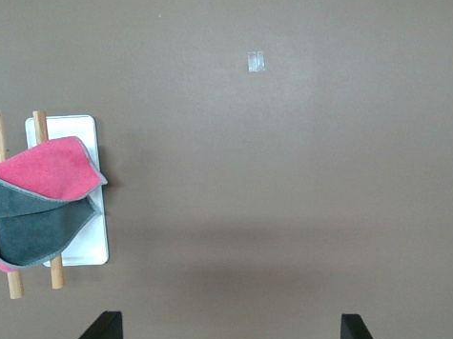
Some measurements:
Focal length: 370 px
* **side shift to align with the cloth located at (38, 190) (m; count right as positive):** -0.268
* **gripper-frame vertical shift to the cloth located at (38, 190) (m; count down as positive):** -0.023
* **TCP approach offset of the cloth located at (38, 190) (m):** 0.307
